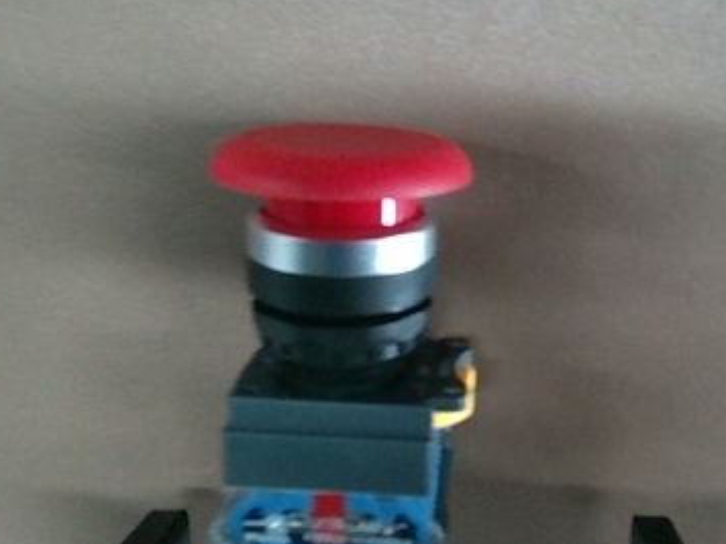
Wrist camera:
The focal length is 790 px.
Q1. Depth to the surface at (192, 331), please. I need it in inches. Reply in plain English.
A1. Around 6.0 inches.

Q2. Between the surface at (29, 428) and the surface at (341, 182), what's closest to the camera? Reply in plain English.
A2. The surface at (341, 182) is nearer.

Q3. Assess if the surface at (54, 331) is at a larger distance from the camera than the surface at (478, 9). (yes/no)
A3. yes

